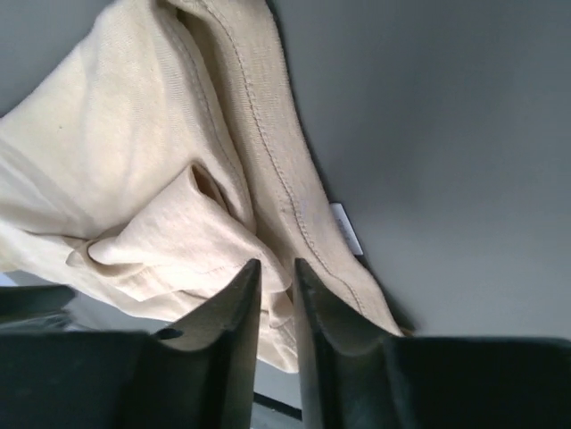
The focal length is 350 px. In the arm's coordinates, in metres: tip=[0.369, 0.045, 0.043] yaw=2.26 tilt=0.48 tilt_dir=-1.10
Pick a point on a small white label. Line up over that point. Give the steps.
Small white label: at (345, 229)
Spot straight below the gripper: (299, 230)
Gap right in the picture ≈ 0.020 m
Gap up in the picture ≈ 0.005 m
Picture right, in the arm's axes = (cos(yaw), sin(yaw)) = (cos(2.26), sin(2.26)) = (-0.636, 0.772)
Picture up, in the arm's axes = (-sin(yaw), cos(yaw)) = (-0.772, -0.636)
Move = gap right * picture right + gap up * picture up = 0.020 * (-0.636, 0.772) + 0.005 * (-0.772, -0.636) = (-0.017, 0.012) m
Goal = tip + move = (0.369, 0.045) + (-0.017, 0.012) = (0.352, 0.057) m
Distance to move = sqrt((-0.017)^2 + 0.012^2) = 0.021 m
Already lined up (within 0.02 m)? 0.021 >= 0.02, so no
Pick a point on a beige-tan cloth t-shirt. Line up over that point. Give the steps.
Beige-tan cloth t-shirt: at (152, 180)
Spot straight below the gripper: (299, 230)
Gap right in the picture ≈ -0.089 m
Gap up in the picture ≈ -0.002 m
Picture right, in the arm's axes = (cos(yaw), sin(yaw)) = (cos(2.26), sin(2.26)) = (-0.636, 0.772)
Picture up, in the arm's axes = (-sin(yaw), cos(yaw)) = (-0.772, -0.636)
Move = gap right * picture right + gap up * picture up = -0.089 * (-0.636, 0.772) + (-0.002) * (-0.772, -0.636) = (0.058, -0.067) m
Goal = tip + move = (0.369, 0.045) + (0.058, -0.067) = (0.427, -0.022) m
Distance to move = sqrt(0.058^2 + (-0.067)^2) = 0.089 m
Already lined up (within 0.02 m)? 0.089 >= 0.02, so no
